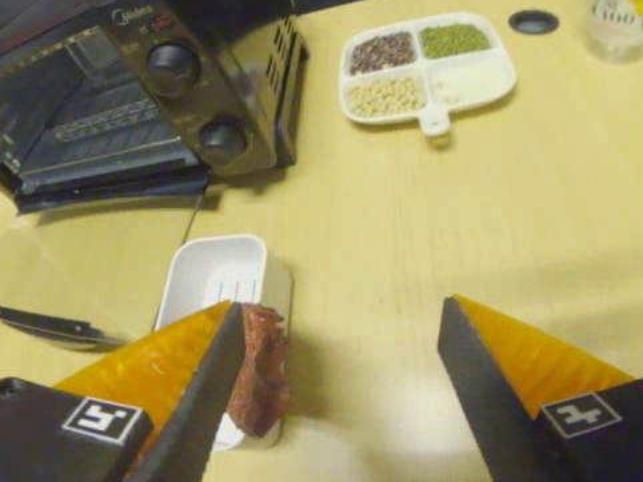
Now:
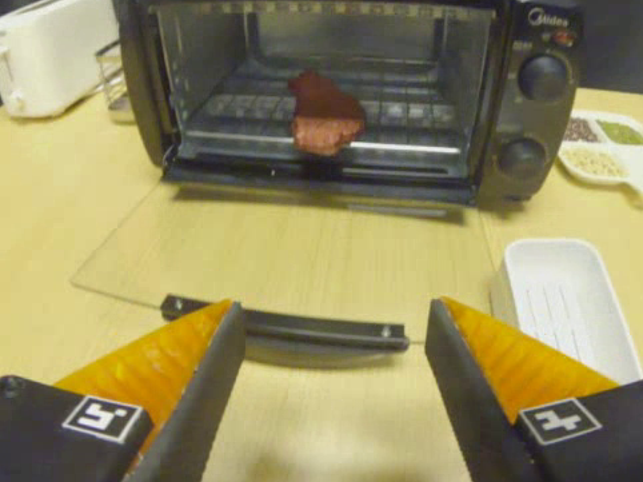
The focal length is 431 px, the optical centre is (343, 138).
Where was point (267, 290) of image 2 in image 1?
[71, 289]
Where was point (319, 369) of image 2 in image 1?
[84, 349]
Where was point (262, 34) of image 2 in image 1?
[87, 54]
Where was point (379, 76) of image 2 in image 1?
hidden
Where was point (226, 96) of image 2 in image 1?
[56, 127]
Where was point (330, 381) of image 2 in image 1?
[88, 358]
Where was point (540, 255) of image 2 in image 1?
[223, 250]
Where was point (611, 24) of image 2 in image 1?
out of view
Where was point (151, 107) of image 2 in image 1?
out of view
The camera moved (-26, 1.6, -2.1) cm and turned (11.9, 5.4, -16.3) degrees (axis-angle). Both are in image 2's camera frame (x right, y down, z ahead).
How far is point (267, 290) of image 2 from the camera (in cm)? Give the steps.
Match in image 1: (71, 289)
Lens distortion: too large to triangulate
Depth by eye: about 27.0 cm
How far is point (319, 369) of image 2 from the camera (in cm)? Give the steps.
Match in image 1: (84, 349)
Lens distortion: too large to triangulate
Depth by eye: about 21.1 cm
